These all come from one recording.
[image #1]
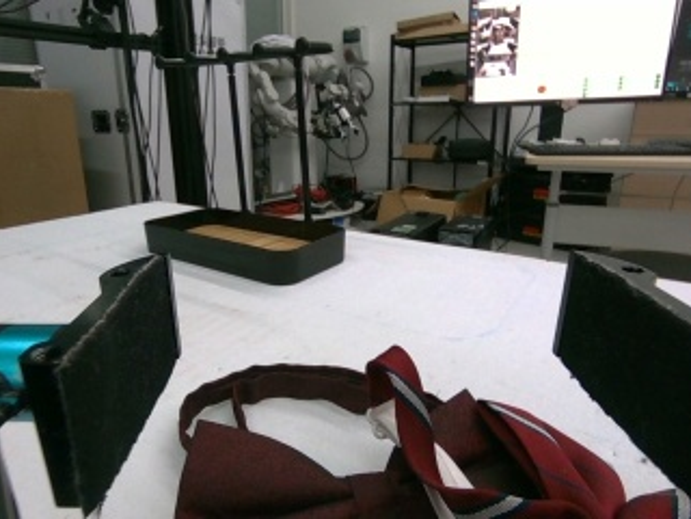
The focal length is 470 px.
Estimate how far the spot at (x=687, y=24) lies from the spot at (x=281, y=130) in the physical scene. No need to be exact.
2.1 m
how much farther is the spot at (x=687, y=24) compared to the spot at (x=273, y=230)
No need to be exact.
1.0 m
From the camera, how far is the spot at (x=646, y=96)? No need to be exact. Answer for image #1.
1.6 m
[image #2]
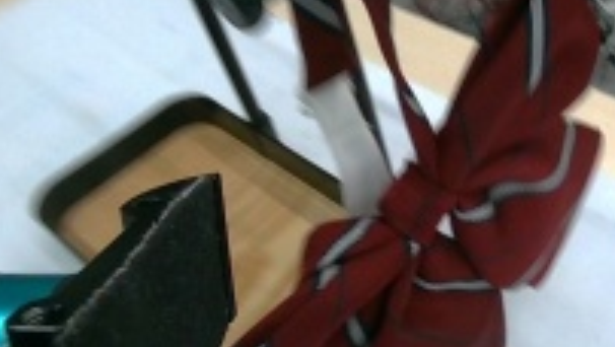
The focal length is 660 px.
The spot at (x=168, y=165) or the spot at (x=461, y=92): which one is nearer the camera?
The spot at (x=461, y=92)
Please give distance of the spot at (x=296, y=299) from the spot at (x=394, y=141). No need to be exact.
0.2 m
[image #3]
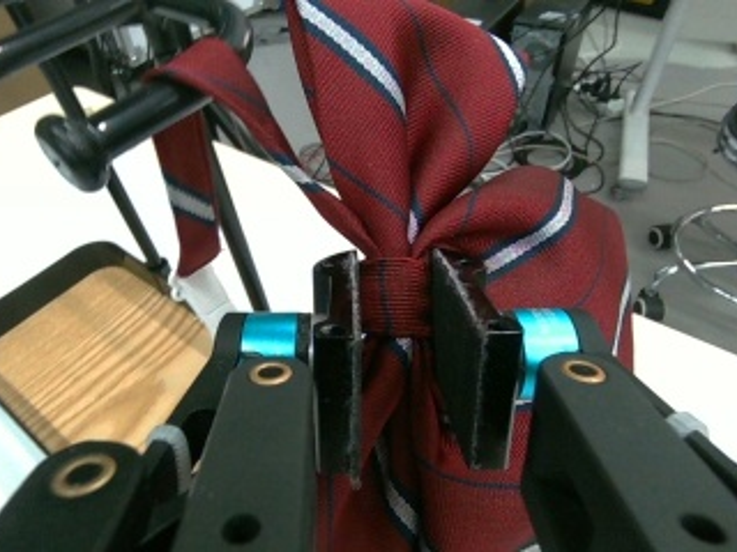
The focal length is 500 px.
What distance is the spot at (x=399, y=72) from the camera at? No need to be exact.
0.1 m
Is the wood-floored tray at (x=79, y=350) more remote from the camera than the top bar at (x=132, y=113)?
Yep
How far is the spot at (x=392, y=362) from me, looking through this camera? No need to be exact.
0.1 m
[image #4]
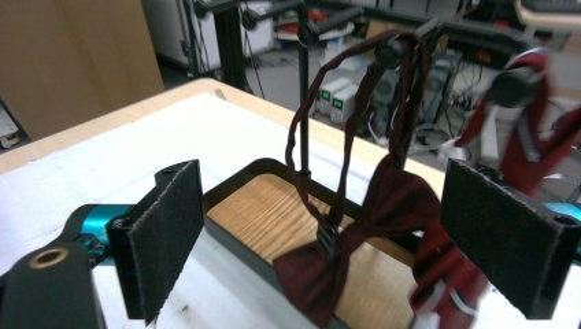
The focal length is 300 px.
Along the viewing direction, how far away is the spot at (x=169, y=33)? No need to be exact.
2.0 m
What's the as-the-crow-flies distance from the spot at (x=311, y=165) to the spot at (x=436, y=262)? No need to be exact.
0.2 m
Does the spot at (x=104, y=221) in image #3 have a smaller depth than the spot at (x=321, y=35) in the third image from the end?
Nope
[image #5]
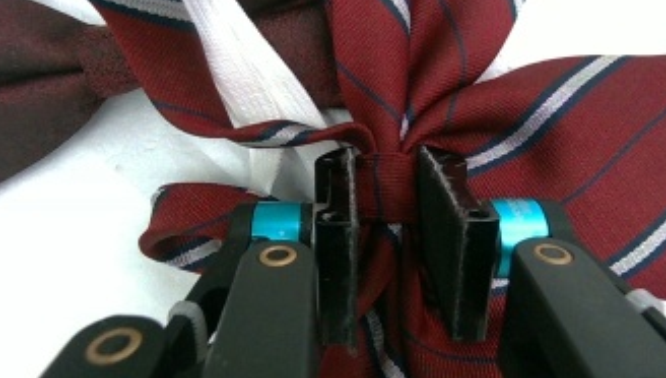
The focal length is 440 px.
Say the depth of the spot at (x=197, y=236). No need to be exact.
0.1 m
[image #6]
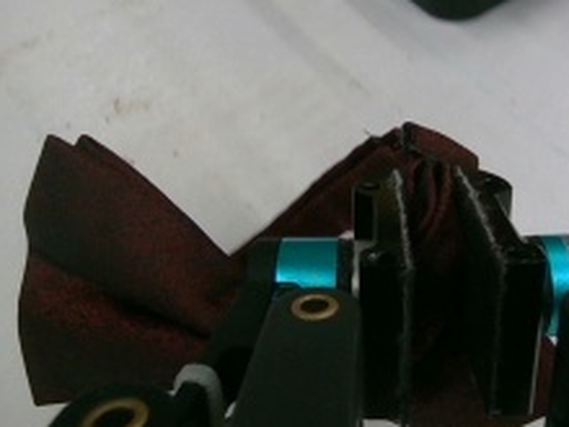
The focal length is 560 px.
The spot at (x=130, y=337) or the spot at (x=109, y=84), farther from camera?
The spot at (x=109, y=84)
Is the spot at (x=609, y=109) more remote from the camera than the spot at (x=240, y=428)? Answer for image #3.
Yep
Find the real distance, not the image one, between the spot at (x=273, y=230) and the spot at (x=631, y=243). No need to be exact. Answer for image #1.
1.7 m
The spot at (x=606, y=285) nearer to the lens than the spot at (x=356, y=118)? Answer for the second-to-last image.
Yep
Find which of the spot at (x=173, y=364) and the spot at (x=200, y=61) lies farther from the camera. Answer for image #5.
The spot at (x=200, y=61)
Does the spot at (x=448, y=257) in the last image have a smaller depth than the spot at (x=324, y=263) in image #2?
Yep
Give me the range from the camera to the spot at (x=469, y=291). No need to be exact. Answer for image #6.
0.1 m
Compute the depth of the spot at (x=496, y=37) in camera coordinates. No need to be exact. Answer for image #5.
0.1 m
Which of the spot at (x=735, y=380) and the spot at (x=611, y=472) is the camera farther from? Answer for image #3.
The spot at (x=735, y=380)
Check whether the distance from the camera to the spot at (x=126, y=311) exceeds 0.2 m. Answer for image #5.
Nope
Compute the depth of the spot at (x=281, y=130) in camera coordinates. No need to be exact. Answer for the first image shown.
3.0 m
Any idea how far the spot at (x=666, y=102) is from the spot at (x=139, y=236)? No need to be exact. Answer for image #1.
2.4 m
